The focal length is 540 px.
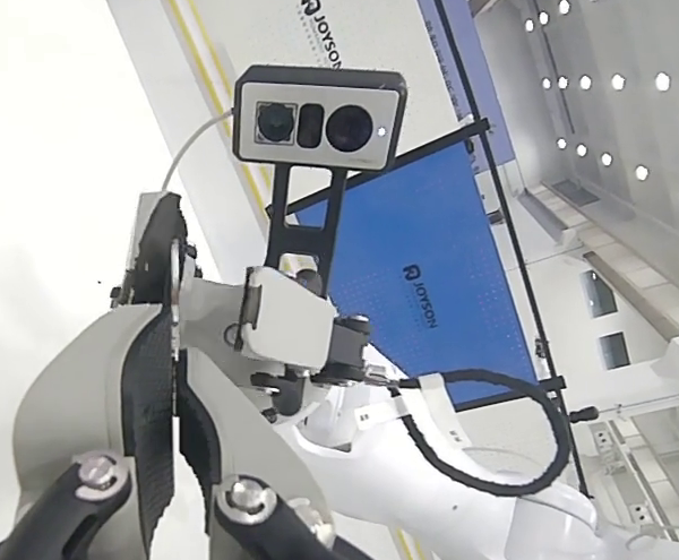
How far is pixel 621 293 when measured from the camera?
6456mm

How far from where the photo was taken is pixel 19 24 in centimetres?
40.0

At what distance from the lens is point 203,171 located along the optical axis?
8.268ft

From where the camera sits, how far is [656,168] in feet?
21.561

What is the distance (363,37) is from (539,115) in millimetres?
4707

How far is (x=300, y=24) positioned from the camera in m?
2.822

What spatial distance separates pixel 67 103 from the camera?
0.431 m

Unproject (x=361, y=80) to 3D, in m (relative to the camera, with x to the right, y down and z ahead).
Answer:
(0.007, -0.077, 0.233)

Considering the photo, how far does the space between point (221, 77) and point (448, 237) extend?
1419mm

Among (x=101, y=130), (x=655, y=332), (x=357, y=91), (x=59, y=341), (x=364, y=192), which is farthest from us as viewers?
(x=655, y=332)

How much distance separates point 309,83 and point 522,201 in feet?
23.502

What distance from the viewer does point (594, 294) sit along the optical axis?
21.470 feet

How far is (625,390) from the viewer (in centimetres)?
612.3

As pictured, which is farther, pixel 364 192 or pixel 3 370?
pixel 364 192

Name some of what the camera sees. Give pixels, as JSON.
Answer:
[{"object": "small silver key", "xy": [177, 258]}]

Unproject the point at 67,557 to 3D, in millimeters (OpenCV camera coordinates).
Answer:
(-39, 41, 68)

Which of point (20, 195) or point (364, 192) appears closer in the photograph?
point (20, 195)

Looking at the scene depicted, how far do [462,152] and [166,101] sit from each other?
1379 millimetres
